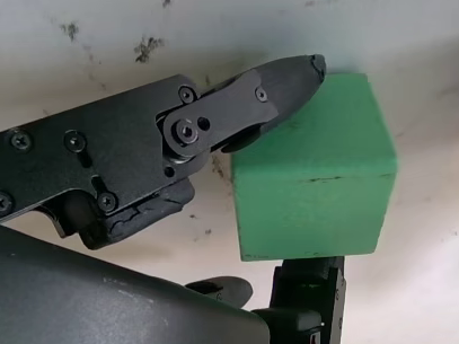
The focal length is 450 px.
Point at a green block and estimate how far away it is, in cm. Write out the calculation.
Position in the image: (315, 181)
Edges: (233, 172), (395, 160)
Size in pixels = √((395 − 233)² + (172 − 160)²) = 162 px
True size ≈ 4.7 cm
Depth = focal length × true size ÷ size in pixels = 450 × 4.7 ÷ 162 = 13.1 cm
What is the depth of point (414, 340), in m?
0.533
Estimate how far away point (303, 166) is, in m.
0.120
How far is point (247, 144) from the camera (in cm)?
11.8
